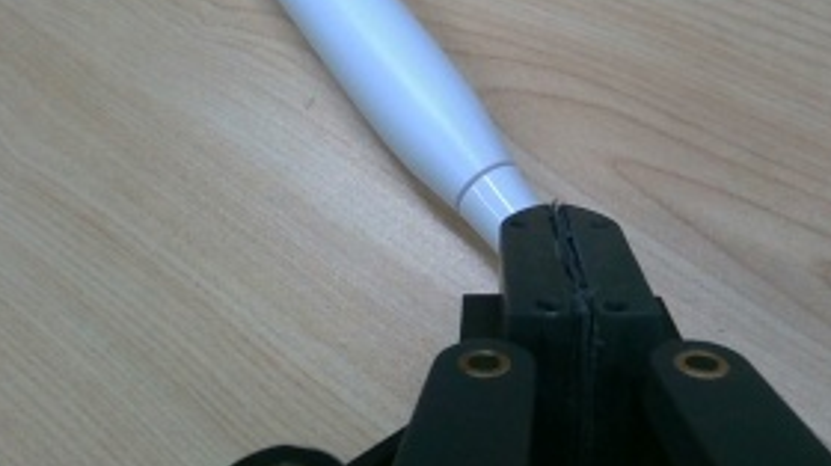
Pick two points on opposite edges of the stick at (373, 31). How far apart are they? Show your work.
Real size ≈ 2.3 cm
Edge pixels: (328, 65), (404, 8)
Apparent size = √((404 - 328)² + (65 - 8)²) = 95 px
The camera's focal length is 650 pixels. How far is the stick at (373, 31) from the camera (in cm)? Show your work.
Distance from the camera = focal length · real size / apparent size = 650 · 2.3 / 95 = 15.7 cm
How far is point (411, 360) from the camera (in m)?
0.140
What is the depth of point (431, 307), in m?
0.145
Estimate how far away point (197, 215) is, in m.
0.162
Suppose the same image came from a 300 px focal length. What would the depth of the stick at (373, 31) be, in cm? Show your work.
Distance from the camera = focal length · real size / apparent size = 300 · 2.3 / 95 = 7.3 cm
